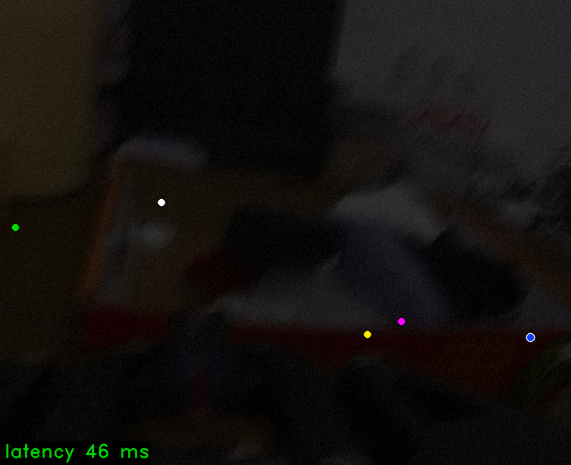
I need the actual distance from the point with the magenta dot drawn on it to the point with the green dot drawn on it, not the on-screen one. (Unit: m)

I'd say 0.32 m.

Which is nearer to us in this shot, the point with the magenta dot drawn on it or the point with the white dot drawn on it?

Going with the point with the magenta dot drawn on it.

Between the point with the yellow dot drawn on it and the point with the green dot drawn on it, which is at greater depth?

I think the point with the green dot drawn on it.

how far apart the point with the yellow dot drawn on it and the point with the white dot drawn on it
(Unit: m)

roughly 0.25 m

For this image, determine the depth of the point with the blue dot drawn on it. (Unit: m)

Estimated at 0.27 m.

